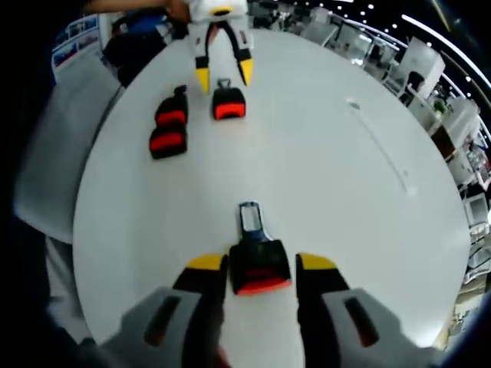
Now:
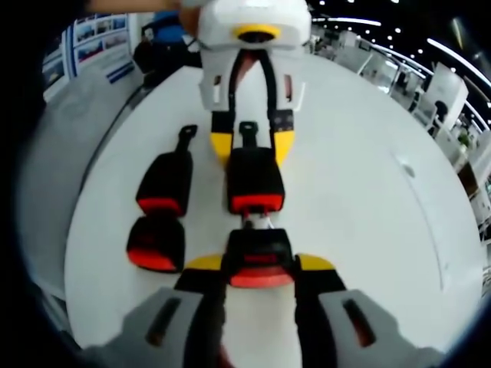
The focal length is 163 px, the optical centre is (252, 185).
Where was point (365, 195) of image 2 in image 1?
[309, 111]
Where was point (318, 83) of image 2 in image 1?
[278, 52]
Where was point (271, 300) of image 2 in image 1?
[245, 161]
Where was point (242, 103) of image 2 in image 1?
[215, 69]
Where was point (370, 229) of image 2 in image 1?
[315, 128]
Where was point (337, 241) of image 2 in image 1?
[288, 131]
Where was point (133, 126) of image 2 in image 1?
[131, 95]
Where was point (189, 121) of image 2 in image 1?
[177, 84]
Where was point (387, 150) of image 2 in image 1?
[334, 92]
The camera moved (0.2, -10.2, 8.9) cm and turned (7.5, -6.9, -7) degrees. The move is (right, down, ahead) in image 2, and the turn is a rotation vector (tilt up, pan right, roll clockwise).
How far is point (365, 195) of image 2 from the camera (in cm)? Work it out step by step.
Match in image 1: (309, 111)
Lens distortion: too large to triangulate
Depth: about 18.4 cm
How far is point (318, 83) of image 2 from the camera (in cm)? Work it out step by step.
Match in image 1: (278, 52)
Lens distortion: too large to triangulate
Depth: about 45.0 cm
